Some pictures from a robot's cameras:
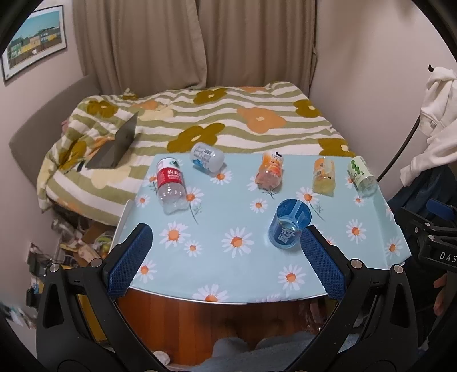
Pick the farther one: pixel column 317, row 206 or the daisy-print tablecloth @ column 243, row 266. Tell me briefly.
Pixel column 317, row 206, I'd say.

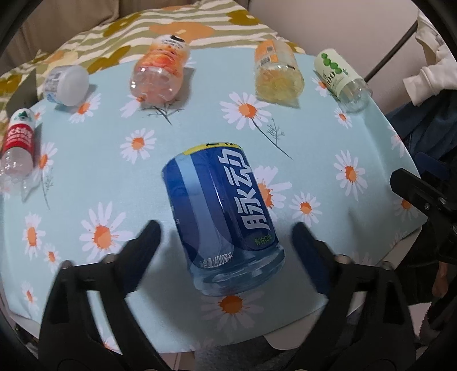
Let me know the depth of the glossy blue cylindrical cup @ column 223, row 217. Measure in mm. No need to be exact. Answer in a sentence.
It's 89 mm away.

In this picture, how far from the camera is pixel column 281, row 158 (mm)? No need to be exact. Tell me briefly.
Close to 182 mm.

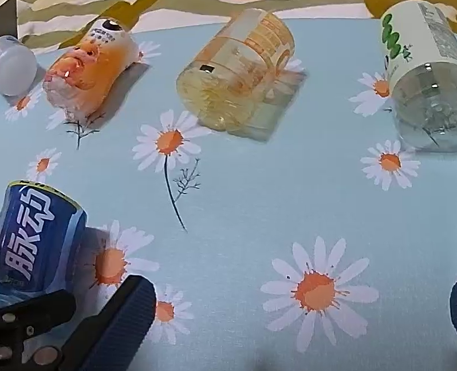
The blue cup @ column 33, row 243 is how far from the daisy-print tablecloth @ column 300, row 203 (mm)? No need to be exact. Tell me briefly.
Around 169 mm.

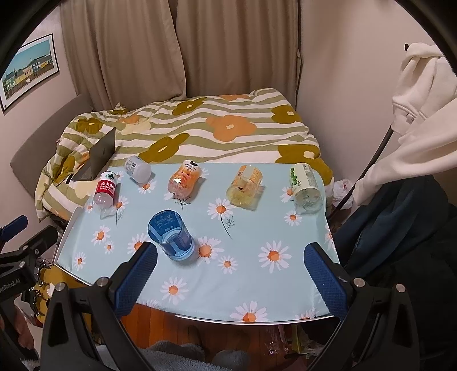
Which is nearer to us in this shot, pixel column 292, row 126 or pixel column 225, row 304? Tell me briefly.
Pixel column 225, row 304, by the look of it.

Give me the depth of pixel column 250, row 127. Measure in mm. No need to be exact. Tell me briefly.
Roughly 960 mm from the viewpoint.

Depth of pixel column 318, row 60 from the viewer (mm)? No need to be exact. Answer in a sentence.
I'd say 806 mm.

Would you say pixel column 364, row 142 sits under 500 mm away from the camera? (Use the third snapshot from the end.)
yes

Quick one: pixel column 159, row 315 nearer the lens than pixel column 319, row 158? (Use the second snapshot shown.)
yes

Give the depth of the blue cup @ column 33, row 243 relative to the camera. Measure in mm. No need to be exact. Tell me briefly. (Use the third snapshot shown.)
Approximately 186 mm.

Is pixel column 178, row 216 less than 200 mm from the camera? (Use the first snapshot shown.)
no

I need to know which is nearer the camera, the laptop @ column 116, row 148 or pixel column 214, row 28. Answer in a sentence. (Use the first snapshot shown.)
The nearer one is the laptop @ column 116, row 148.

